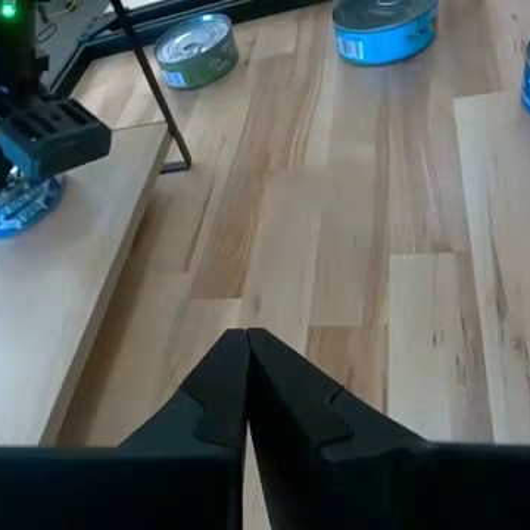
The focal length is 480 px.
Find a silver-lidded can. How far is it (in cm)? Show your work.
Position in the image: (195, 50)
Endpoints: (161, 67), (233, 37)
Size in the image = sqrt((233 - 161)^2 + (67 - 37)^2) = 78 px
Real size: about 7.7 cm
Distance = focal length * real size / size in the image = 480 * 7.7 / 78 = 47.4 cm
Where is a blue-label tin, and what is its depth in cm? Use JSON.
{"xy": [2, 212], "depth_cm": 34.0}
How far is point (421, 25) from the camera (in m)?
0.379
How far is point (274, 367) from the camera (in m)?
0.084
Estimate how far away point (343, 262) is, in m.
0.293
